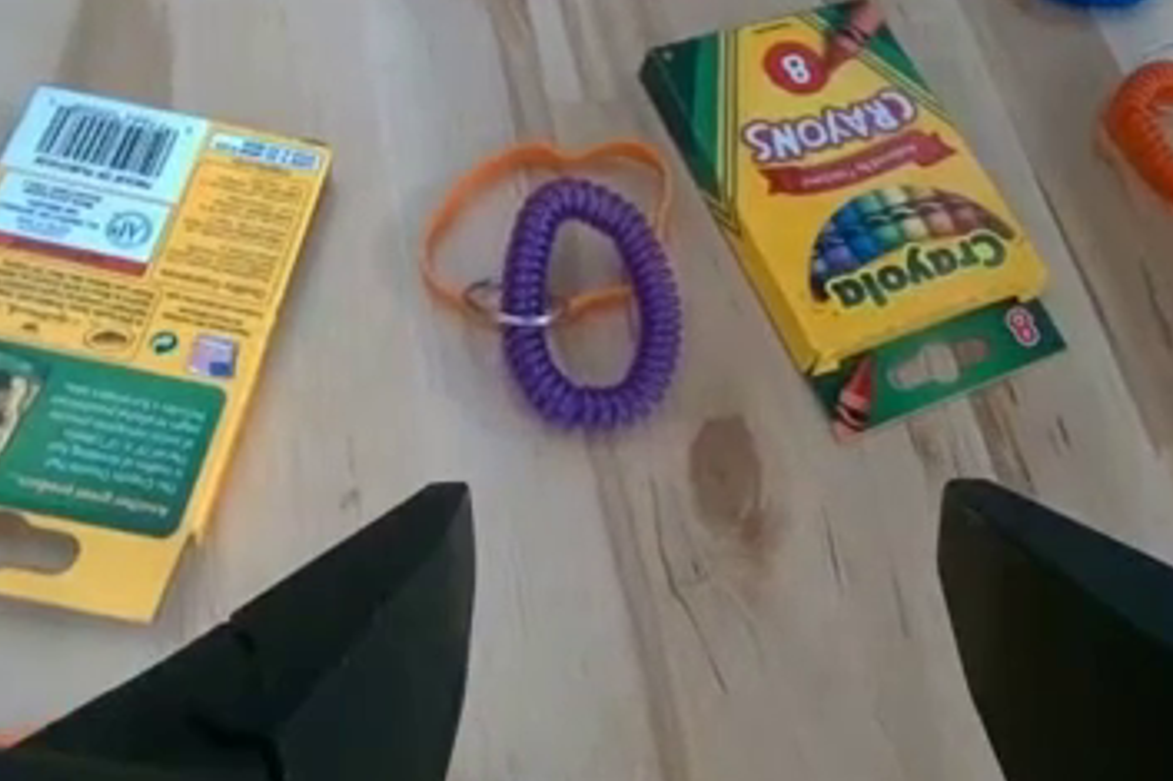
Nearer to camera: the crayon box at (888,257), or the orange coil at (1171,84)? the crayon box
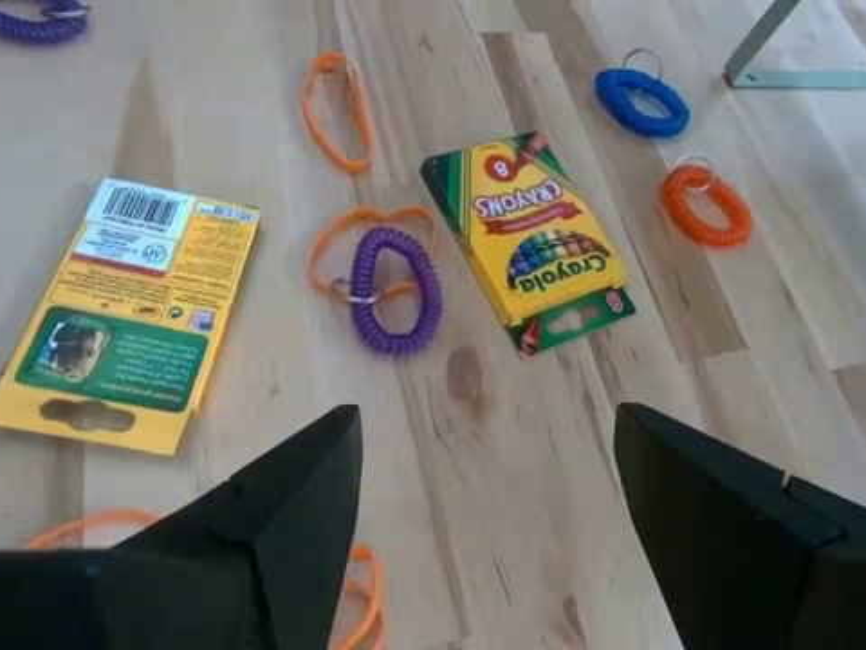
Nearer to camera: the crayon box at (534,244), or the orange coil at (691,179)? the crayon box
